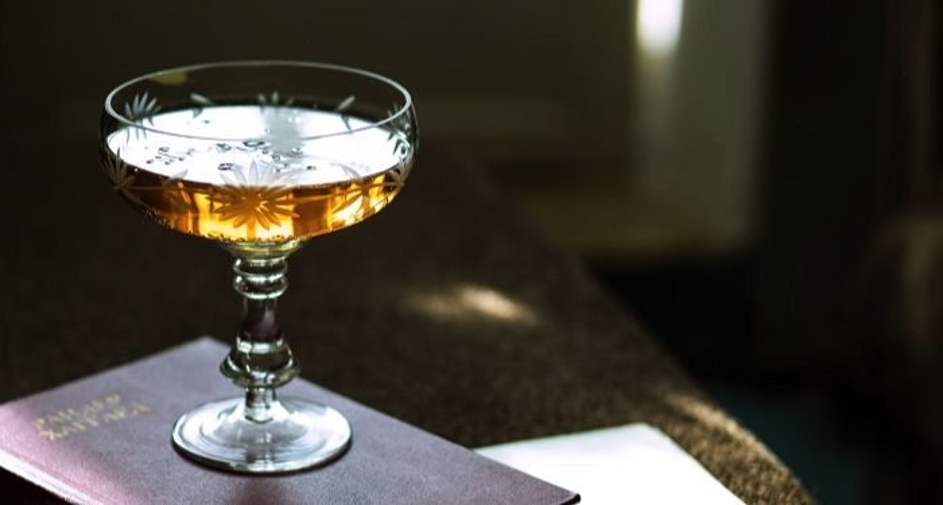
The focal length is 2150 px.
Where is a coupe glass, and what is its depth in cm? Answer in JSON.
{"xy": [262, 214], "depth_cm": 62.9}
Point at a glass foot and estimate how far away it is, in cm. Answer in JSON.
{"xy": [263, 439], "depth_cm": 67.1}
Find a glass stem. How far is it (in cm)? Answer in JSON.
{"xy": [260, 337], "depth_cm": 67.3}
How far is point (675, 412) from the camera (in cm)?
73.5
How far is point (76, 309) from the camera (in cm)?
81.1
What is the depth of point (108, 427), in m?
0.679
